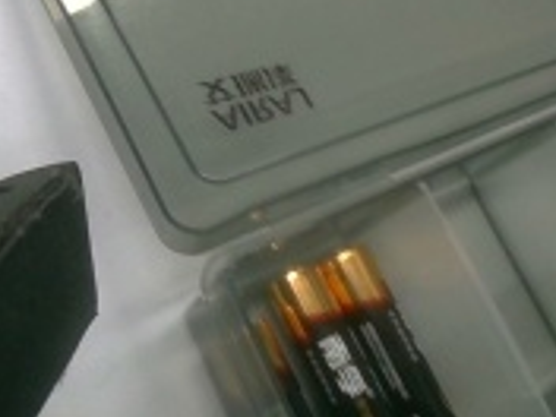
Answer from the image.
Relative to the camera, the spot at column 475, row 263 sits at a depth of 0.19 m.
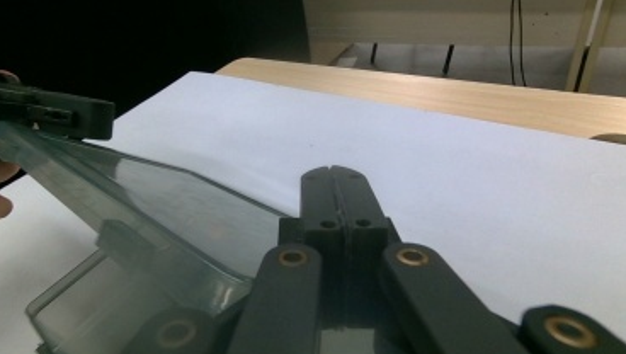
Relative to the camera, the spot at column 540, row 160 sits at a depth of 0.28 m.
